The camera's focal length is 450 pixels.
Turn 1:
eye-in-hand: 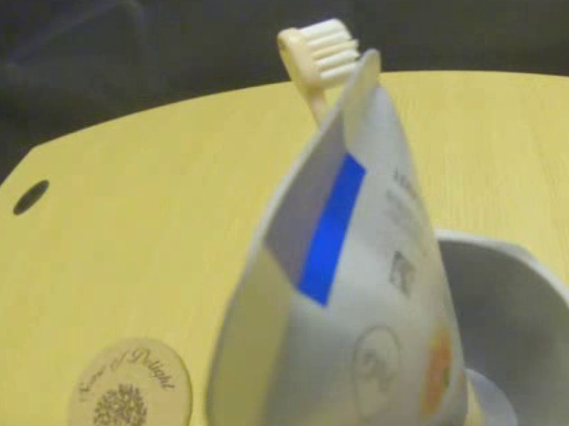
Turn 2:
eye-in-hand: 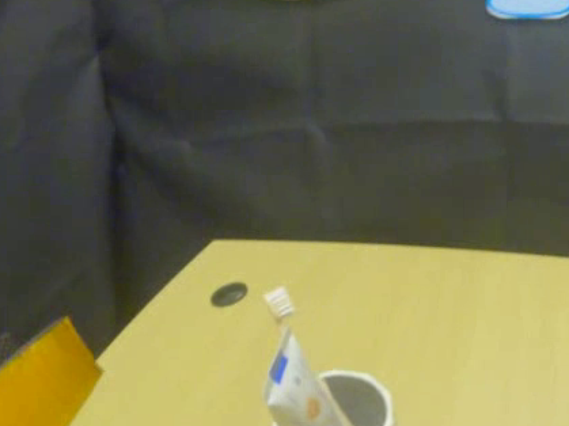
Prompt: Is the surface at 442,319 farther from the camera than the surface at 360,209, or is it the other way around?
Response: The surface at 360,209.

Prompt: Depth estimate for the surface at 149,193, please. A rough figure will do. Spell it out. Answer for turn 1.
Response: Thirty-five centimetres.

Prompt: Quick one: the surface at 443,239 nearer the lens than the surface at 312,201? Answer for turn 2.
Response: Yes.

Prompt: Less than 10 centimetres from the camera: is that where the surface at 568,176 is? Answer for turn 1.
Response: No.

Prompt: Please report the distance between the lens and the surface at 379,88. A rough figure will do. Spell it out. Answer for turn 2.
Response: Fifty-six centimetres.

